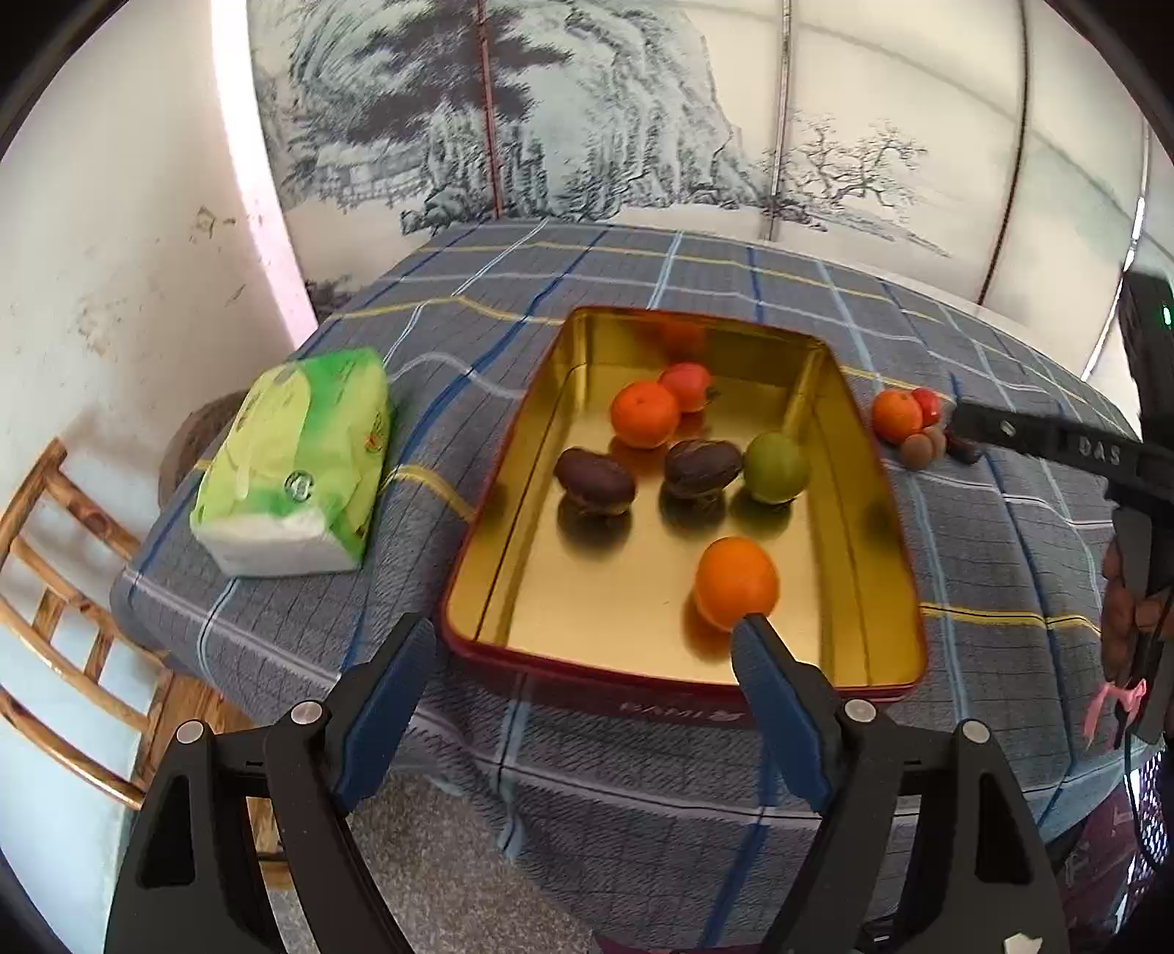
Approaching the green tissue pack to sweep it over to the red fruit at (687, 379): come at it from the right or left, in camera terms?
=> Left.
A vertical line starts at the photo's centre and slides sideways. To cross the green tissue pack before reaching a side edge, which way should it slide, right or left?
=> Left.
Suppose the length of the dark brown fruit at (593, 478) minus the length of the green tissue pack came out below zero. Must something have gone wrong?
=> No.
